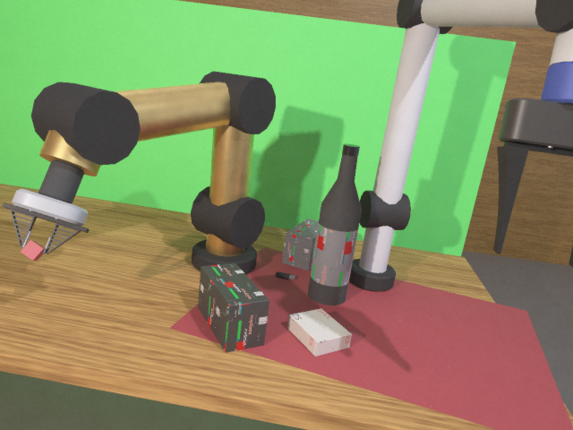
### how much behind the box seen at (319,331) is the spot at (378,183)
About 18.8 centimetres

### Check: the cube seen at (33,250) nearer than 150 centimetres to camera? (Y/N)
Y

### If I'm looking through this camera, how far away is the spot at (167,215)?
About 124.0 centimetres

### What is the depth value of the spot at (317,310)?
About 78.1 centimetres

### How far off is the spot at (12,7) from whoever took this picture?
About 124.3 centimetres

